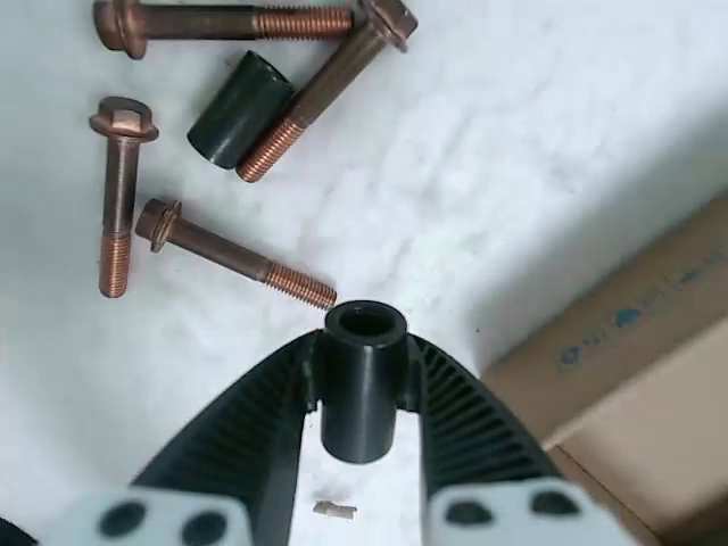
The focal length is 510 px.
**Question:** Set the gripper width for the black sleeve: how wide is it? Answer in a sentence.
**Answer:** Edge to edge, the black sleeve spans 0.027 metres.

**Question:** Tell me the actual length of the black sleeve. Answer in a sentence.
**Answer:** Along its longest axis, the black sleeve measures 0.042 metres.

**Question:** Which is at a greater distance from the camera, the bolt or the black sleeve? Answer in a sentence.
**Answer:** Between the bolt and the black sleeve, the object deeper in the scene is the bolt.

